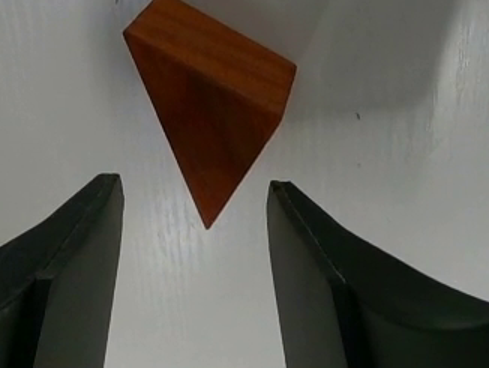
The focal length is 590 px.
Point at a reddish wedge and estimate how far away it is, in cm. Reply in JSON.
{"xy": [212, 95], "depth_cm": 13.6}
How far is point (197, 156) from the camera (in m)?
0.144
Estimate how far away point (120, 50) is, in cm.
16.9
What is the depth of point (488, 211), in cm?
16.4
